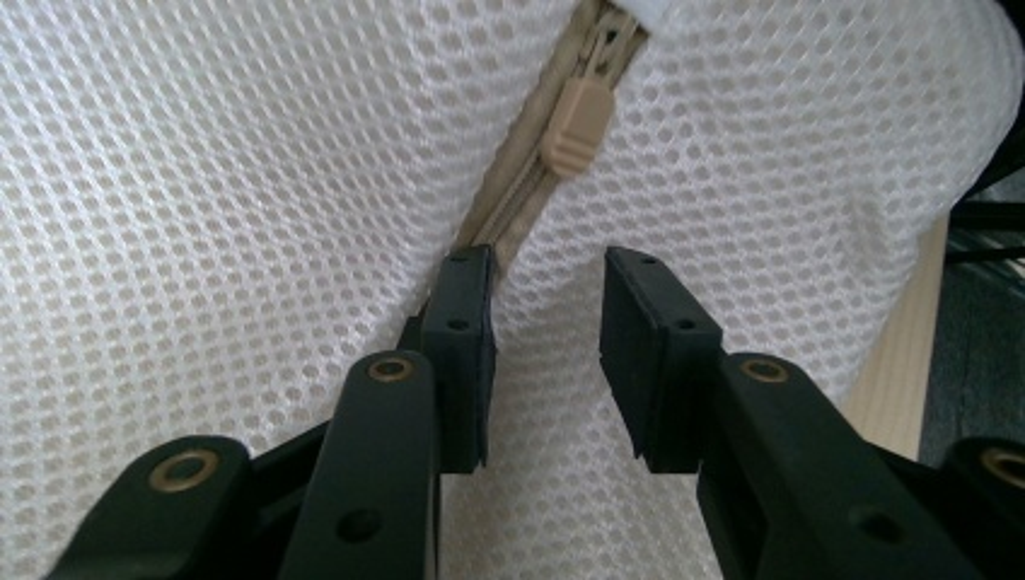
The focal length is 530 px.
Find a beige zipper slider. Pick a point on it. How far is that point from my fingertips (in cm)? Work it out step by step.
Where the fingertips would meet: pixel (535, 267), depth ~ 10.8 cm
Beige zipper slider: pixel (581, 114), depth ~ 12.0 cm
Forward = object depth - fingertip depth = 12.0 - 10.8 = 1.2 cm
Right of the fingertips ~ 1.1 cm
Down from the fingertips ~ -3.6 cm
Distance = sqrt(forward**2 + right**2 + down**2) = sqrt(1.2**2 + 1.1**2 + (-3.6)**2) = 4.0 cm
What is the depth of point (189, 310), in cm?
11.3
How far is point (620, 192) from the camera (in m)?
0.113
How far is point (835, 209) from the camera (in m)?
0.131
